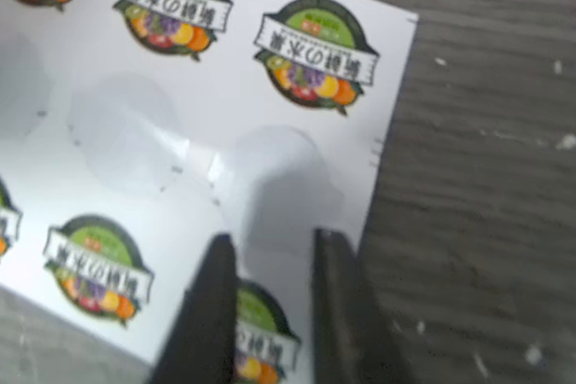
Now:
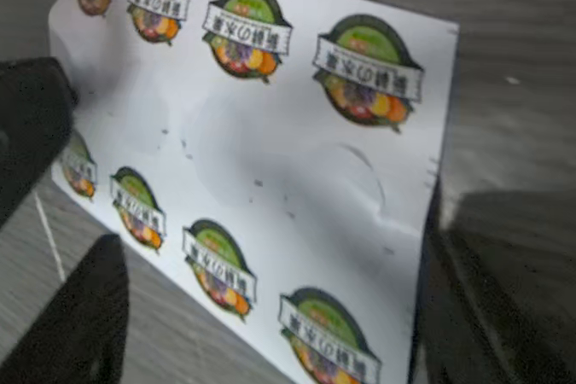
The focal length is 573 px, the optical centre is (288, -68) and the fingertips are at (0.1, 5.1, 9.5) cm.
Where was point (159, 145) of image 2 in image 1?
[28, 129]
